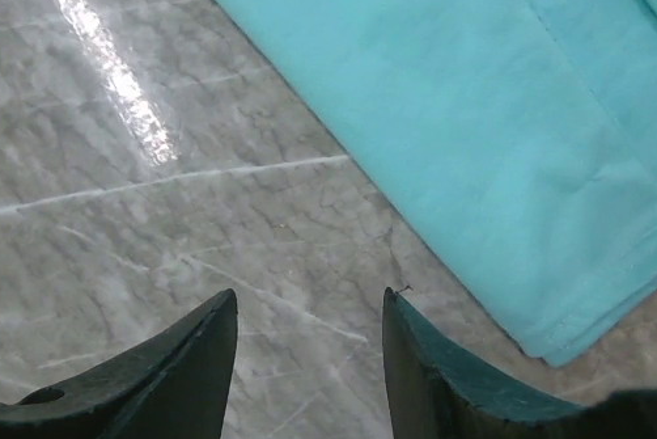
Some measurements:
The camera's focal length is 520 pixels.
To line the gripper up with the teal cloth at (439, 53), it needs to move 5.2 cm to the right.
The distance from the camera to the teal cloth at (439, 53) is 21.5 cm.
